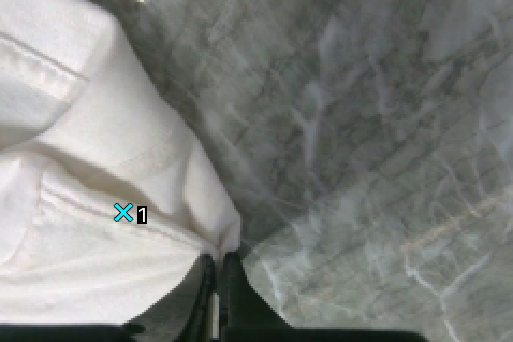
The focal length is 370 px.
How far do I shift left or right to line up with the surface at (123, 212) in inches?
Left 1.4 inches
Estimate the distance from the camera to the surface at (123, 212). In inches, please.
About 5.3 inches
